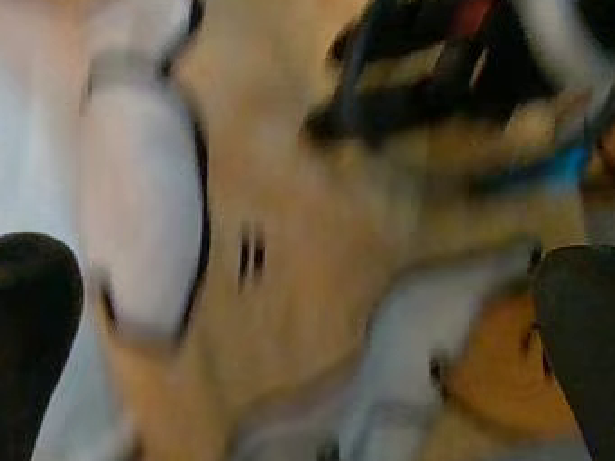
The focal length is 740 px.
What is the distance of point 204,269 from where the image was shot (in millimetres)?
293

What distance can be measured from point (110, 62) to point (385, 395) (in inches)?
9.31

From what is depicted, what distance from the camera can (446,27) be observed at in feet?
0.97

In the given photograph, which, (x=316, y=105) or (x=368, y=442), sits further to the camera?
(x=368, y=442)

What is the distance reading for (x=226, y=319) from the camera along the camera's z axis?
0.30 metres

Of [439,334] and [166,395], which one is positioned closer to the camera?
[166,395]

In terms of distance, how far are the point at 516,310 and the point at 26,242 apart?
15.94 inches

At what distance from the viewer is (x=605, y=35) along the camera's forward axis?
0.880 ft

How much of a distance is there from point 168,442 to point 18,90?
163 mm

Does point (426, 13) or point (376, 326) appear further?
point (376, 326)

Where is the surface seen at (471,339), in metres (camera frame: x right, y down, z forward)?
(0.098, 0.066, 0.454)

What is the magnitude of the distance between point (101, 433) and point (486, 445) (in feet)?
0.96

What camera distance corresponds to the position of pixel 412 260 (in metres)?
0.39

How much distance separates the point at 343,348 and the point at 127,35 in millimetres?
174

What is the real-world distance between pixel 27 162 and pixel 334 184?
0.13 meters

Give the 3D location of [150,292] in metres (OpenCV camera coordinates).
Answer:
(-0.063, 0.025, 0.287)

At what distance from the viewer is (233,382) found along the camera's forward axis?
0.32 meters

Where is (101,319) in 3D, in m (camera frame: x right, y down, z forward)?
(-0.079, 0.035, 0.278)

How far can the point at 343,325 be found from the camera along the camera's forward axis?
0.35 m

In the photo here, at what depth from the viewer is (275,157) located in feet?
0.99

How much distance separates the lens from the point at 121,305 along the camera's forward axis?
0.28 metres
